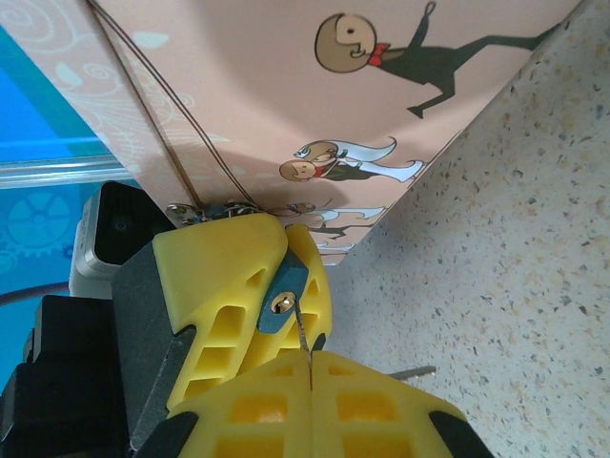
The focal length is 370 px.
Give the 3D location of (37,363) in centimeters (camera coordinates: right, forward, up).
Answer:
(-8.6, 11.9, -4.2)

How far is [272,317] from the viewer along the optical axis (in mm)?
110

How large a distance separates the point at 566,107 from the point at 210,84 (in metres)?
0.097

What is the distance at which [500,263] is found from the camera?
0.135m

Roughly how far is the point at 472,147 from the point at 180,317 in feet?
0.399

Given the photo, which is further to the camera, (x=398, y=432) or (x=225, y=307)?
(x=225, y=307)

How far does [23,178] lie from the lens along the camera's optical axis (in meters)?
0.753

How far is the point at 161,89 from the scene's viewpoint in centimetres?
6.8

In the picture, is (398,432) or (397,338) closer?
(398,432)

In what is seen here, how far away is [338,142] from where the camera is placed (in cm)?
8.9

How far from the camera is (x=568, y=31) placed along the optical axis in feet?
0.328

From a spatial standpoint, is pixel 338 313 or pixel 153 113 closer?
pixel 153 113

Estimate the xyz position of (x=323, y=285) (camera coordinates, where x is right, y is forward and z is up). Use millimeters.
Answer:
(6, 120, -17)

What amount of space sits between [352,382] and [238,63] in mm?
63

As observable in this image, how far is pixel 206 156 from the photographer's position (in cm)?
9.4

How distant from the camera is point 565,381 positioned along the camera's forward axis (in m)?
0.113

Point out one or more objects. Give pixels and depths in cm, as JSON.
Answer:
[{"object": "thin key", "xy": [301, 337], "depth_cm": 11.9}, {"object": "tiny padlock", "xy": [282, 301], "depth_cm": 11.0}]

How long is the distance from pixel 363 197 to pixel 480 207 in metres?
0.051
